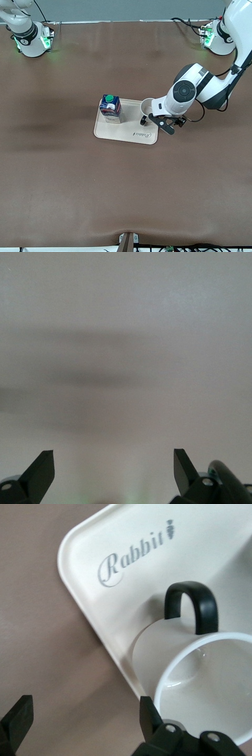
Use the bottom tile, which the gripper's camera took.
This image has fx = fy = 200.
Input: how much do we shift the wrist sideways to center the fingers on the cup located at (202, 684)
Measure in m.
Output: right by 0.119 meters
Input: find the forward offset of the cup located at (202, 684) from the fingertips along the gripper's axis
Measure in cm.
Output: 4.8 centimeters
